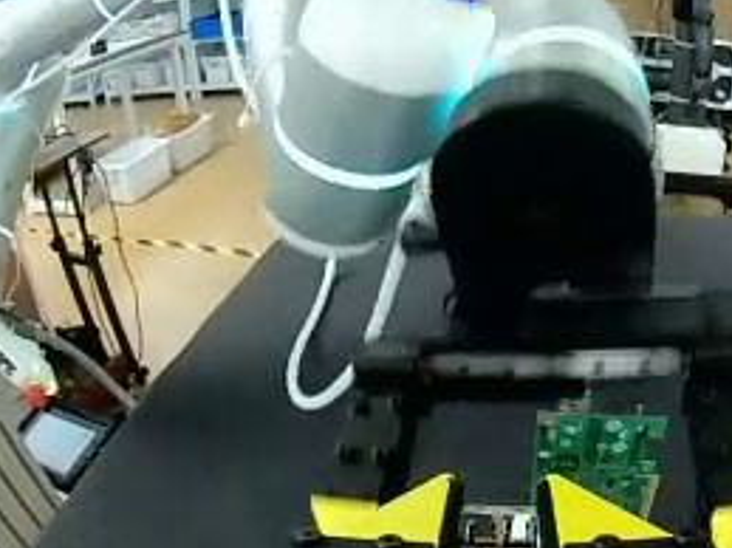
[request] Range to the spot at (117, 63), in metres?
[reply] Somewhere near 2.998 metres.
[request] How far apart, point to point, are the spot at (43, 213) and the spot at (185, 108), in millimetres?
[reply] Close to 1429 millimetres.
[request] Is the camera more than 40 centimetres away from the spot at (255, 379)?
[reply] yes
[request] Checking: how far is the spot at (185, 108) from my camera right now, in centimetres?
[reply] Maybe 405.0 centimetres.
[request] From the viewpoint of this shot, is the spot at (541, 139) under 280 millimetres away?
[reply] yes
